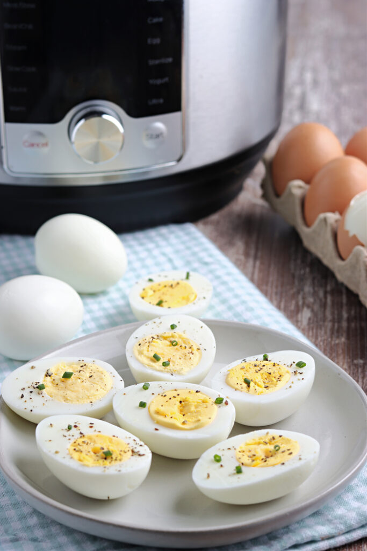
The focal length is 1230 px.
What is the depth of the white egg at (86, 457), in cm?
55.1
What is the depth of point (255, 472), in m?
0.547
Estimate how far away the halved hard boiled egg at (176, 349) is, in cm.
62.6
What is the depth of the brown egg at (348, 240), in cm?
73.8
